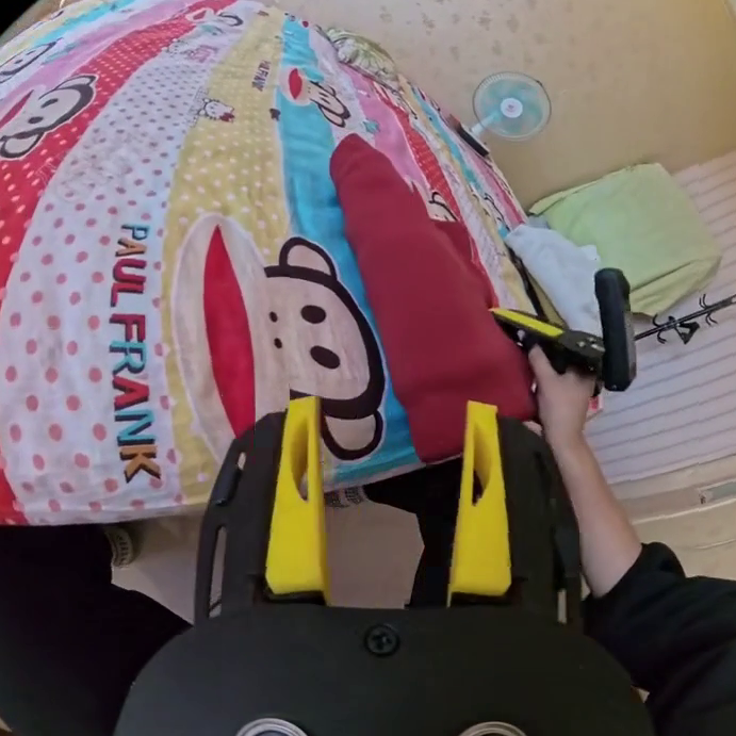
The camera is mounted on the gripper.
### Work out which of pixel (430, 167) and the red shirt at (413, 311) is closer to the camera. Tell me briefly.
Looks like the red shirt at (413, 311).

### I'd like to know the distance between the red shirt at (413, 311) and pixel (338, 300). In mm, please. A rough figure will do. Tell me briefly.
The distance is about 67mm.

### I'd like the distance from the camera to pixel (654, 356). In mm, please. A rough figure will do. Tell me briefly.
Approximately 1597mm.

### How far does pixel (343, 455) lie from the point of view of this shot in mm? A rough figure will do. Tell me briefly.
It's roughly 223mm from the lens.

### For this image, determine the depth of pixel (479, 590). In mm, please. A rough figure will do. Tell me briefly.
53mm from the camera.

### Could you estimate how far pixel (243, 219) is from the camera in mm? A rough figure will do. Tell me briefly.
Approximately 235mm.

### What's the depth to pixel (338, 300) in mm? A rough figure will do. Tell me briefly.
Its depth is about 263mm.

### Pixel (583, 176): more than 800mm from the lens or not? Write 1 for yes and 0 for no.
1

